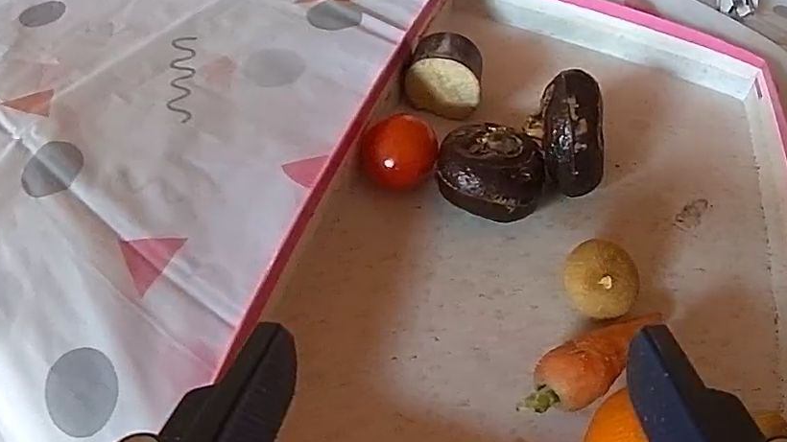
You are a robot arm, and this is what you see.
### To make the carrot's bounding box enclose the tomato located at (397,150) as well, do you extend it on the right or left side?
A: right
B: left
B

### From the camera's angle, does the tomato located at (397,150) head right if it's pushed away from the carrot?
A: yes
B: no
B

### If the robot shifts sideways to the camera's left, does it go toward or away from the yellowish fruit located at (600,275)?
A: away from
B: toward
A

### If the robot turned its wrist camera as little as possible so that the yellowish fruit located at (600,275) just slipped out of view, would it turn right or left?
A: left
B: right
A

